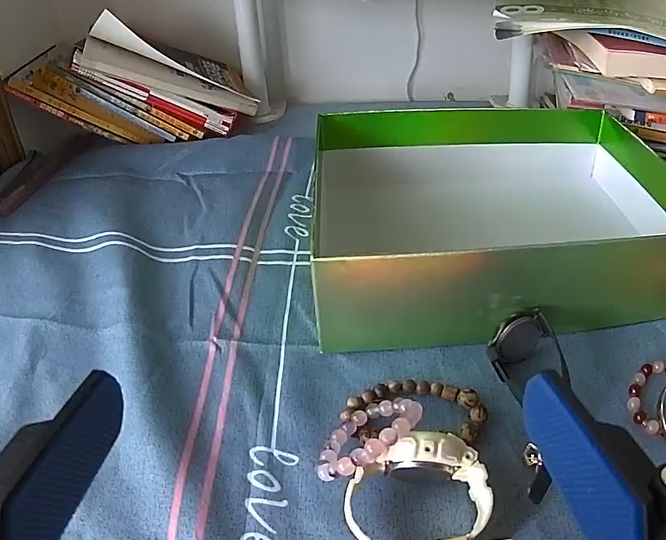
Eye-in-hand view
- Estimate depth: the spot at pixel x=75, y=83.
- That's 50.3 centimetres.
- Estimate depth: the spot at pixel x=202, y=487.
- That's 22.4 centimetres.
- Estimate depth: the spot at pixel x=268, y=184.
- That's 46.1 centimetres.
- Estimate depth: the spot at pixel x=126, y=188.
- That's 47.2 centimetres.
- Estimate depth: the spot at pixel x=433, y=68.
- That's 63.7 centimetres.
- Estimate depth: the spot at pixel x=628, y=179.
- That's 37.1 centimetres.
